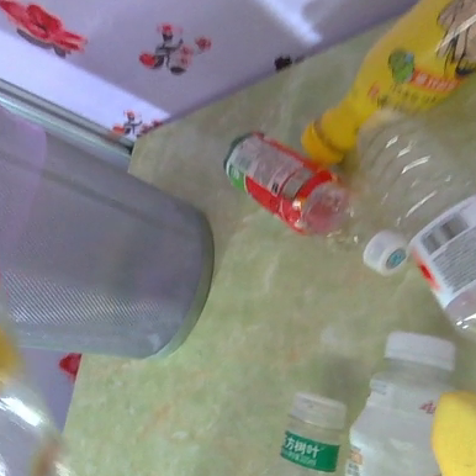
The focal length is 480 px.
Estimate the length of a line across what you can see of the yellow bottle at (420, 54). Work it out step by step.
Actual size ≈ 6.5 cm
Edges: (394, 25), (452, 90)
Size in the image = √((452 - 394)² + (90 - 25)²) = 87 px
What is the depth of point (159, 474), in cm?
52.9
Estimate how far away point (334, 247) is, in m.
0.430
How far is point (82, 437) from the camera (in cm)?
69.4
